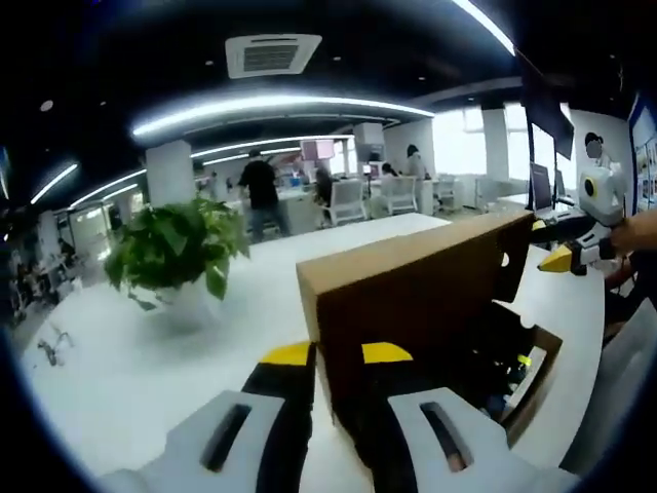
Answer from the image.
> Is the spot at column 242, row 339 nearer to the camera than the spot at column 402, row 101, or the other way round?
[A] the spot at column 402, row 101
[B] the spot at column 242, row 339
B
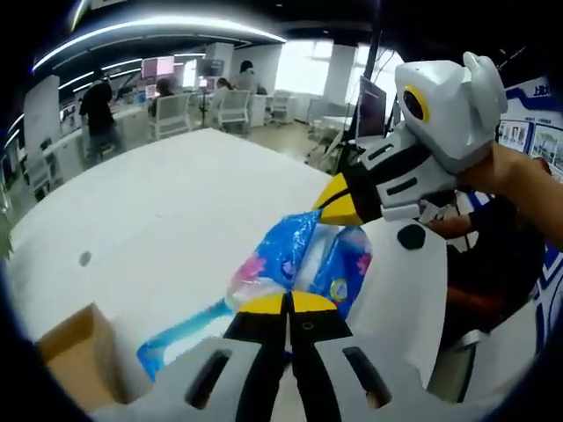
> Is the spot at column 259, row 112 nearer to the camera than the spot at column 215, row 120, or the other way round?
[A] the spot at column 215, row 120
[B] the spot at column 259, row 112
A
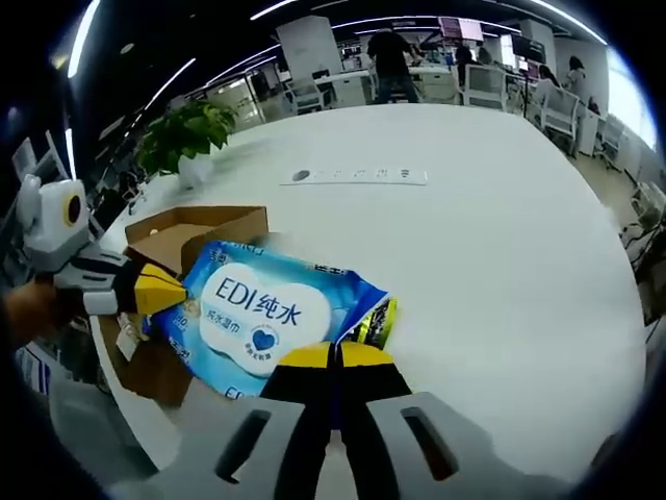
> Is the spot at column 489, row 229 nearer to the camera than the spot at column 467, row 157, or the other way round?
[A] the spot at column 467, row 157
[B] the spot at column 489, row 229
B
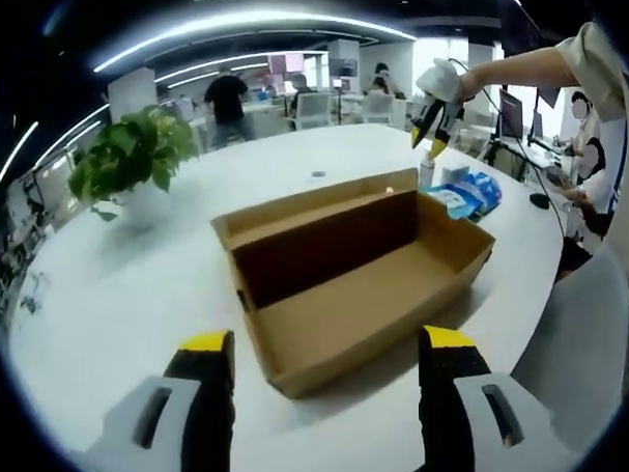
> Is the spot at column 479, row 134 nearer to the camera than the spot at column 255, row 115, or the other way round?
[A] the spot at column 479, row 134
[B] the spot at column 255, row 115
A
